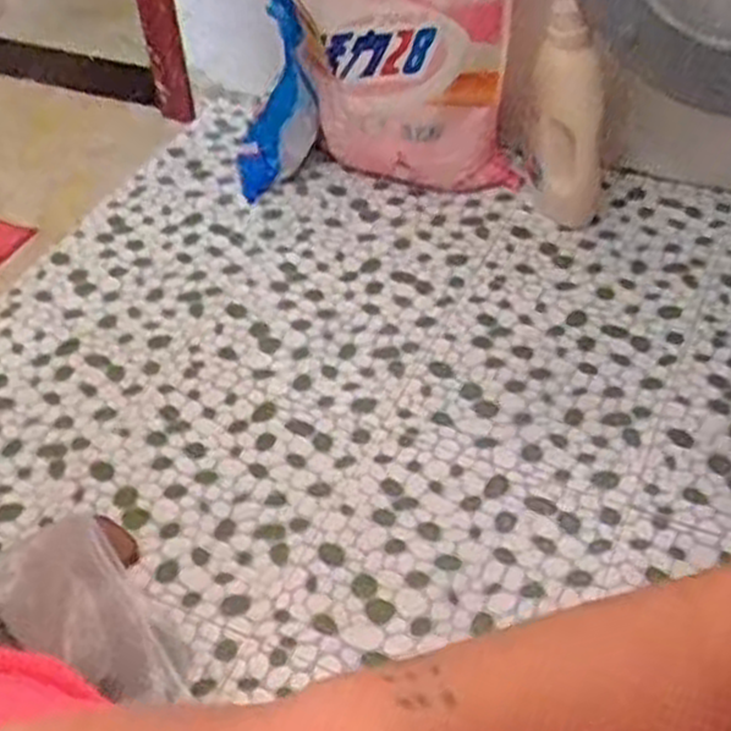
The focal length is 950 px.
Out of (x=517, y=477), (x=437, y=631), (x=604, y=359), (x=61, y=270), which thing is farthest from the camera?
(x=61, y=270)

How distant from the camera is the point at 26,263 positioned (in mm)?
1446

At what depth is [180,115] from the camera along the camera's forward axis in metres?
1.993

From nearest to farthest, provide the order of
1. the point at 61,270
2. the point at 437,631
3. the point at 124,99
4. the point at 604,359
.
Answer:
the point at 437,631 < the point at 604,359 < the point at 61,270 < the point at 124,99

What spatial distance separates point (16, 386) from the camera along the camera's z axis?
4.081ft

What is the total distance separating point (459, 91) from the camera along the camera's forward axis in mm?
1417

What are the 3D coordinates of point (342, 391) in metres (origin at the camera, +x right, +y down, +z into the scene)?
(-0.028, 0.033, 1.202)

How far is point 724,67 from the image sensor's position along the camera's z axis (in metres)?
1.210

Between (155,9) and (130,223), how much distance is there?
1.821 ft

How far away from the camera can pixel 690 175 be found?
1.480 metres

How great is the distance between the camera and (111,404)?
3.956ft

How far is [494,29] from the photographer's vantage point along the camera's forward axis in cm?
142.1

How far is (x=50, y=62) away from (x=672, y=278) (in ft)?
4.786

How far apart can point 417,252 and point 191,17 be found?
714 mm

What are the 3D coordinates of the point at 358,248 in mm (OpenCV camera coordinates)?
(-10, -172, 1414)

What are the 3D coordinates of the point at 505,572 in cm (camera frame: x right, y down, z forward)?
(14.7, 21.8, 99.4)

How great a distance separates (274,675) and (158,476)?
0.299 metres

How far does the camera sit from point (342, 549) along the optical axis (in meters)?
1.025

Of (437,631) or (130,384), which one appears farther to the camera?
(130,384)

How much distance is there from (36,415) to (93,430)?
86 mm

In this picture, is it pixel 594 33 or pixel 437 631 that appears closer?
pixel 437 631

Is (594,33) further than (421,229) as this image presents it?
No

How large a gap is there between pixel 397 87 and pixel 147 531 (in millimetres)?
789
